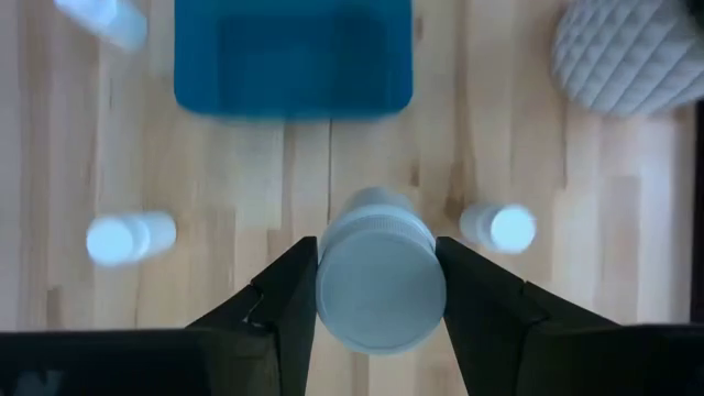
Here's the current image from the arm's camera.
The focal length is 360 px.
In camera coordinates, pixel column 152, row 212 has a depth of 13 inches.
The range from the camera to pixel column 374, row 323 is 4 inches.
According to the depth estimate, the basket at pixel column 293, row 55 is 14 inches from the camera.
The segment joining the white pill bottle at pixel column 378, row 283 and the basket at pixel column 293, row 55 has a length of 12 inches.
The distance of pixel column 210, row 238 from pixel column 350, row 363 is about 7 inches.
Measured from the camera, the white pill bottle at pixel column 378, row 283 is 4 inches away.
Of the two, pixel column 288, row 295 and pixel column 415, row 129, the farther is pixel column 415, row 129.
